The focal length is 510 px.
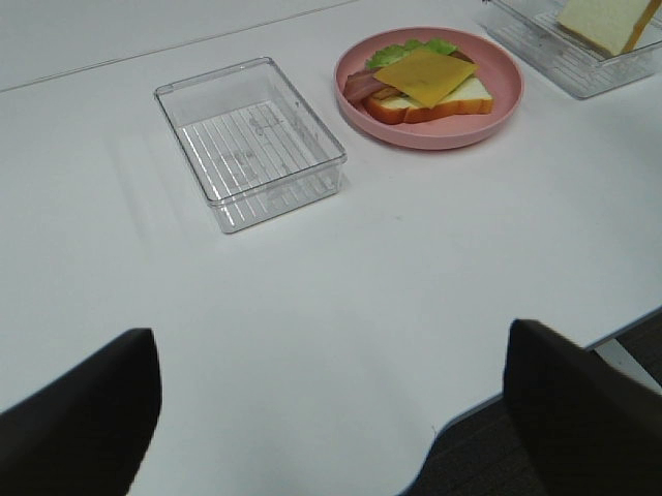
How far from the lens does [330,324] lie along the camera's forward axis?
404 mm

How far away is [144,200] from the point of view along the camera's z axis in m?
0.496

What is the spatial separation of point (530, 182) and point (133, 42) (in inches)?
20.99

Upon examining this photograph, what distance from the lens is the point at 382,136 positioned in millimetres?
536

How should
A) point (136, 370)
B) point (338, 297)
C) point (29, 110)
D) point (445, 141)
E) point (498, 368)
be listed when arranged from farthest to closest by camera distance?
point (29, 110) → point (445, 141) → point (338, 297) → point (498, 368) → point (136, 370)

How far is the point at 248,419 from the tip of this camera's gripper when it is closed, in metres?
0.263

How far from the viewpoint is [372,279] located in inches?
17.00

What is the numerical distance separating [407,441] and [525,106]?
0.406 m

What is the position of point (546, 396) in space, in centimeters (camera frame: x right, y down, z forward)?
(4.3, 3.4, 10.1)

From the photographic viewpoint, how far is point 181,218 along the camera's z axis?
1.578 ft

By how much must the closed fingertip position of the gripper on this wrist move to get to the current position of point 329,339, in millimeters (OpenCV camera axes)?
(0, 57, 275)

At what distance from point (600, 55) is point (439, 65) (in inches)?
8.83

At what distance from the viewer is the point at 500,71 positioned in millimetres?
595

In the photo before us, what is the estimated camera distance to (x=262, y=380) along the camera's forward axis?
37.4 centimetres

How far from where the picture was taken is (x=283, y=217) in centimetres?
47.9

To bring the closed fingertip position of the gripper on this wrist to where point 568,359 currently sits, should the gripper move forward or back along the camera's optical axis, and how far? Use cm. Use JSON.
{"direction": "back", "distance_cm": 2.4}

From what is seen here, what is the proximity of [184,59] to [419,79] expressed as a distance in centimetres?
30.5

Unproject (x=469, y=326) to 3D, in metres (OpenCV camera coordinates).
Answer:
(0.110, 0.079, 0.401)

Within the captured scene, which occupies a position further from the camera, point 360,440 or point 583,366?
point 360,440

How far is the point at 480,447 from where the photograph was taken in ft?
3.198

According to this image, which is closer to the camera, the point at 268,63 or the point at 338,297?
the point at 338,297

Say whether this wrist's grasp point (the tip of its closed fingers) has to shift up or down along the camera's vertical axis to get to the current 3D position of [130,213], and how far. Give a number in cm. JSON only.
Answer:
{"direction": "up", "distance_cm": 4.3}

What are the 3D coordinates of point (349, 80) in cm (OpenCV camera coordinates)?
(2.3, -16.6, 58.2)

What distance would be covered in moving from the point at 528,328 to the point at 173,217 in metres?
0.417

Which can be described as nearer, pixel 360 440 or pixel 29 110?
pixel 360 440

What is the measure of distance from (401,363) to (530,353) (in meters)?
0.285

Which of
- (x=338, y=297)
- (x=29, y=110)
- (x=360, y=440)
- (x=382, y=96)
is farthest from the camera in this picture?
(x=29, y=110)
